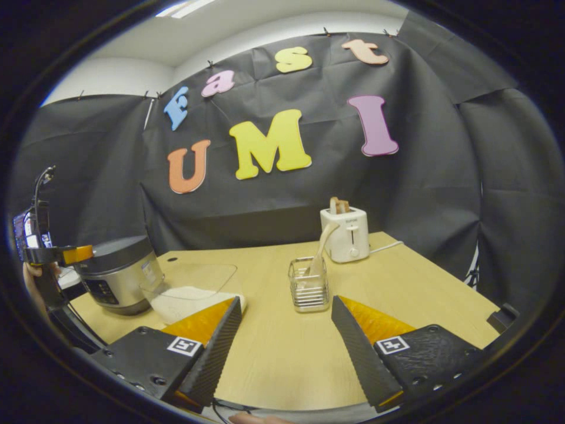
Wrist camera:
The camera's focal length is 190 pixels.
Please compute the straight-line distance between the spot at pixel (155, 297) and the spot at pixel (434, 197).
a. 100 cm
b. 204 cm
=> a
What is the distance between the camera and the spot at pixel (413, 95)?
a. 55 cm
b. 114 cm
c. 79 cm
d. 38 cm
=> a
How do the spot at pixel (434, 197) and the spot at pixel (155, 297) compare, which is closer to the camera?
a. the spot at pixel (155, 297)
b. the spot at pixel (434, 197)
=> a
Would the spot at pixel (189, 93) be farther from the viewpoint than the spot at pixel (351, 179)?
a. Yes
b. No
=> a
